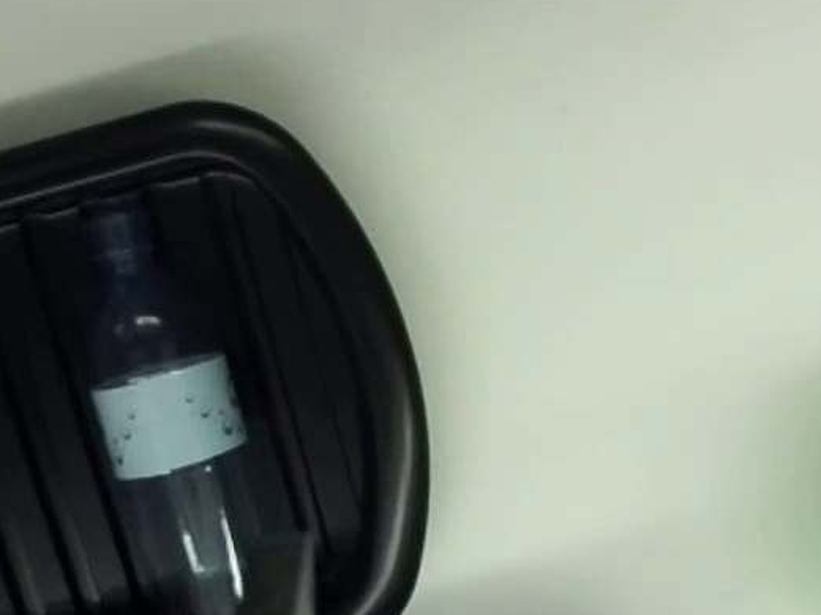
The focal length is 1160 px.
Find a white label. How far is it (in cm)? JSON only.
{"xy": [169, 415], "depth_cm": 29.8}
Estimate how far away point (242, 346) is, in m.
0.33
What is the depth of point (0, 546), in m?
0.35
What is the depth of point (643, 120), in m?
0.31
